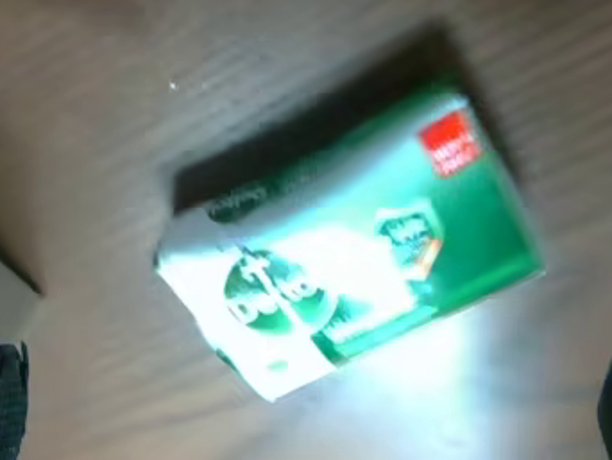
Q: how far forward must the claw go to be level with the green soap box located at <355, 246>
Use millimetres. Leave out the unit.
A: 48
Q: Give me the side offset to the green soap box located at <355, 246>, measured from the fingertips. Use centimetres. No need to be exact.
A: right 1
